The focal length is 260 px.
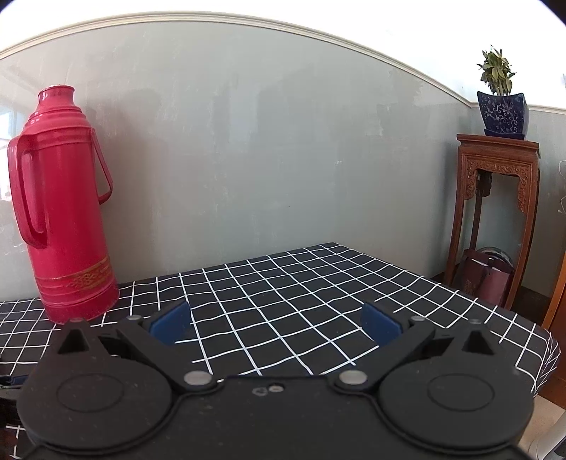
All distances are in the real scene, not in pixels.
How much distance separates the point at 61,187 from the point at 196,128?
280 millimetres

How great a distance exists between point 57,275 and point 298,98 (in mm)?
581

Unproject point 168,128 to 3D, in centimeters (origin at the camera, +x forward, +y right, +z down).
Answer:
(43.6, -20.4, -21.1)

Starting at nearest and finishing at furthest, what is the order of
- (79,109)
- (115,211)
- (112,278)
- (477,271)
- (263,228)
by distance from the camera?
(79,109) < (112,278) < (115,211) < (263,228) < (477,271)

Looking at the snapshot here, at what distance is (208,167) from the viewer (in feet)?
1.608

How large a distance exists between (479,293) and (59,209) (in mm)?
1110

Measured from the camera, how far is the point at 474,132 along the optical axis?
953 millimetres

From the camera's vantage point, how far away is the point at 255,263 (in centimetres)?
53.2

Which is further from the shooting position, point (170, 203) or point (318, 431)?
point (170, 203)

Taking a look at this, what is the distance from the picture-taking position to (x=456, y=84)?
83.0 cm

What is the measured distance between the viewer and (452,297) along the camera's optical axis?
34.2 cm

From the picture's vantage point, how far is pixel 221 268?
50.8cm

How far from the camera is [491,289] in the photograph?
661 mm

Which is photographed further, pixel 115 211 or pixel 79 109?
pixel 115 211

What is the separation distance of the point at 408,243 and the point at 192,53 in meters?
0.838

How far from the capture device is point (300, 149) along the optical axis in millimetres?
569

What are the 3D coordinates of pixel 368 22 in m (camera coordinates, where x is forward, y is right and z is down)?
(0.575, 0.287, -0.681)

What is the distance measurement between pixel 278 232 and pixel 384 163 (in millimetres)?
385

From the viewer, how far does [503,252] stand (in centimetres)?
77.5

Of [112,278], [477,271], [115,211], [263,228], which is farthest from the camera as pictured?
[477,271]

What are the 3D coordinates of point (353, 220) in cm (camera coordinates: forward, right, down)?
(68.4, 20.5, -5.2)

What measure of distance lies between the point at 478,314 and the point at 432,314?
78mm
